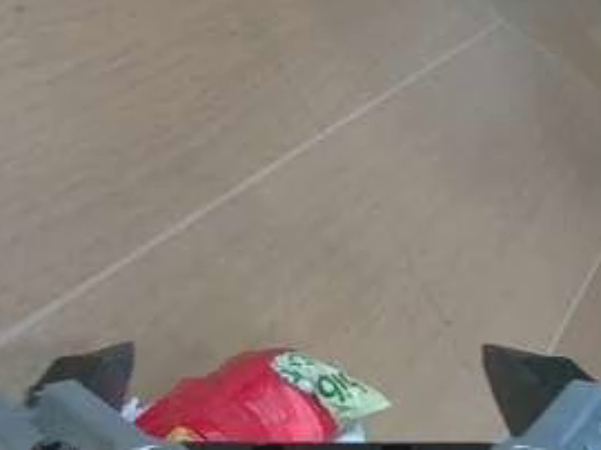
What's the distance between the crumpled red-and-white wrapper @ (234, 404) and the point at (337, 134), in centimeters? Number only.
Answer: 18.8
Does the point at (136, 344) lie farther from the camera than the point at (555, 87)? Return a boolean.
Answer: False
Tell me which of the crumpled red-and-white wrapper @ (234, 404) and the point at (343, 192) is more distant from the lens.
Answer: point at (343, 192)
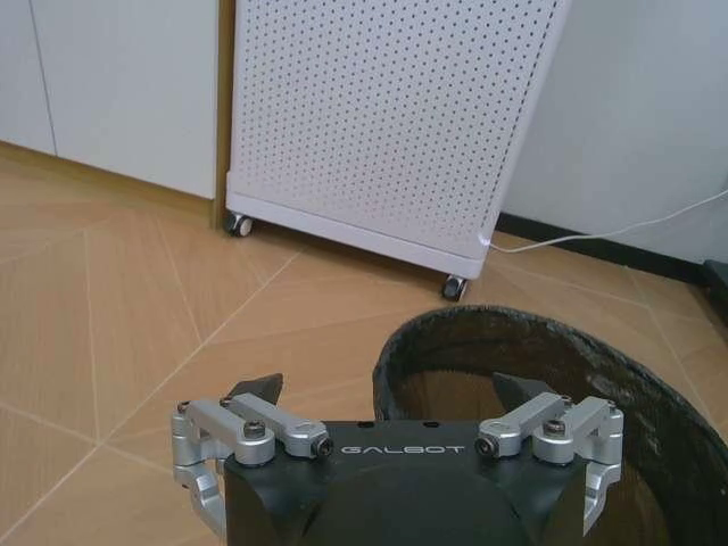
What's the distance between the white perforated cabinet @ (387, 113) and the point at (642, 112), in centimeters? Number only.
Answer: 71.9
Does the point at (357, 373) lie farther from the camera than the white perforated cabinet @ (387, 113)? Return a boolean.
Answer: False
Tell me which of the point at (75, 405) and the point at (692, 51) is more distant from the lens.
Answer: point at (692, 51)
